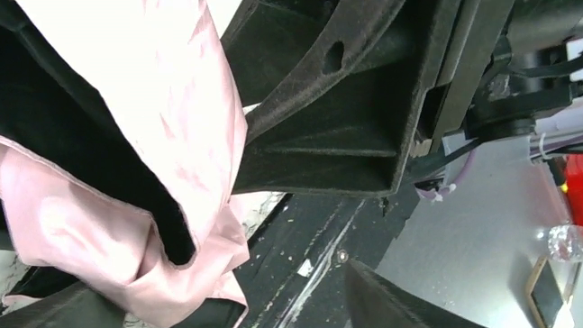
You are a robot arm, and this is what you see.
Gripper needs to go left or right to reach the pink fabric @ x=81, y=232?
Left
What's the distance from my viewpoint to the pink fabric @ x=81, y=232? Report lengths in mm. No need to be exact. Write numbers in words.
One hundred seven millimetres
